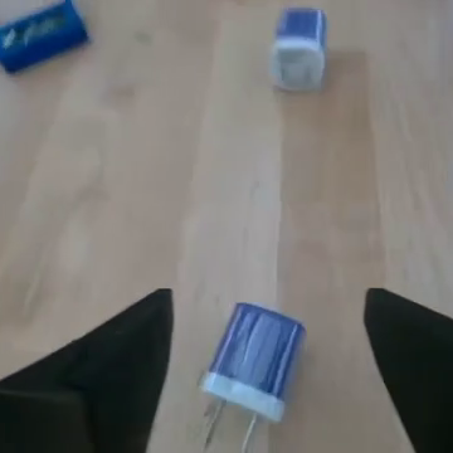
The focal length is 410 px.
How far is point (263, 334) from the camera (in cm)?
13.8
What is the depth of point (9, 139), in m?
0.239
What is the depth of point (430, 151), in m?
0.199
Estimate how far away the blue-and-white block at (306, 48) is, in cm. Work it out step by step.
Actual size ≈ 2.7 cm
Edge pixels: (272, 48), (325, 49)
Apparent size = sqrt((325 - 272)^2 + (49 - 48)^2) = 53 px
Distance from the camera = focal length * actual size / apparent size = 410 * 2.7 / 53 = 20.9 cm
